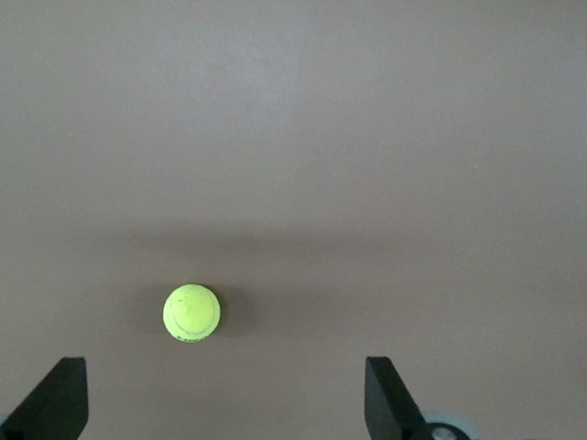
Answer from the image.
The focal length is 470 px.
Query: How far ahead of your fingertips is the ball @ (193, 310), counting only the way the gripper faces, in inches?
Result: 14.1 in.
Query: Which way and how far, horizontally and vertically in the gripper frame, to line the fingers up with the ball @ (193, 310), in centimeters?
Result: Left: 6.2 cm / down: 10.7 cm.
